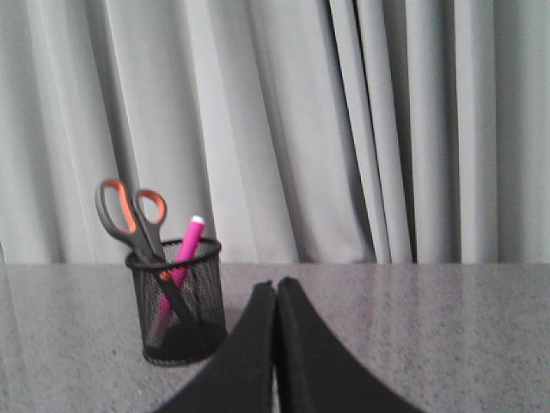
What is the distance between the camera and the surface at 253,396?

64 mm.

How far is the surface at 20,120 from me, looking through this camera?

739 mm.

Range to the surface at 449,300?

465 mm.

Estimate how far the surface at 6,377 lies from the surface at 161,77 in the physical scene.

447 mm.

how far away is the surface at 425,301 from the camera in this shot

468 mm.

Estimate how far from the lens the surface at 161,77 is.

656 mm.

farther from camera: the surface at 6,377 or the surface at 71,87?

The surface at 71,87.

